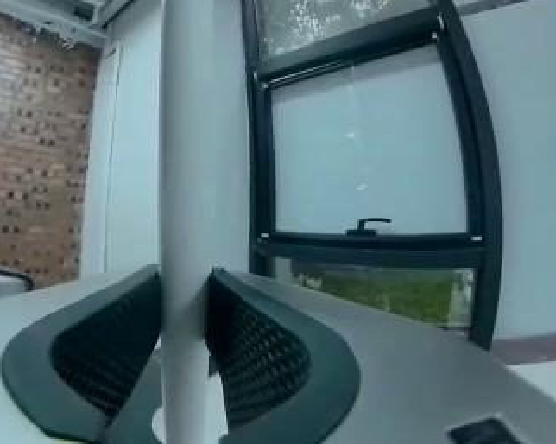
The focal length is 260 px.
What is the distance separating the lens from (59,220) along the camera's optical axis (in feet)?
8.436

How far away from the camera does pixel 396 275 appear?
158.2cm

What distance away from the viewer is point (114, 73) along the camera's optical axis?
2435 mm

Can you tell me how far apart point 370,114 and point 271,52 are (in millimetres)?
896

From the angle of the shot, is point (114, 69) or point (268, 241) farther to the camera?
point (114, 69)

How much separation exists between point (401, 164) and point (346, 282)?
74.8 centimetres

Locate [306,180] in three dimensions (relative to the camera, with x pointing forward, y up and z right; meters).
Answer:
(1.783, 0.264, 0.191)

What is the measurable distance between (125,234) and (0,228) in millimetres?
1525

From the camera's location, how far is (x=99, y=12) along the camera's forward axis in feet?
6.939

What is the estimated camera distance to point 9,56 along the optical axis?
1.536m

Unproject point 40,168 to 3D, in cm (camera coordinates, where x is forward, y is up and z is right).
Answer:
(223.8, 44.7, -275.2)

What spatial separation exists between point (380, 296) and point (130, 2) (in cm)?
415.2

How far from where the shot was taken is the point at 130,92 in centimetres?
227.1

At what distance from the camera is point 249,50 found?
1.769 meters

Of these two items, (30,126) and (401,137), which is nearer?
(401,137)

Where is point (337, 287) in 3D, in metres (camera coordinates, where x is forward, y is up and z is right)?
(1.756, -0.406, 0.370)

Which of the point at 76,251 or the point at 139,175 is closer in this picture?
the point at 139,175

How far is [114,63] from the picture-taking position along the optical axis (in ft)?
8.053

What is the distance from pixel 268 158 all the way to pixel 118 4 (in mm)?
2942

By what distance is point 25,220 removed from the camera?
2.171m

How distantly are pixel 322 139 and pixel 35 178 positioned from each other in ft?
10.251
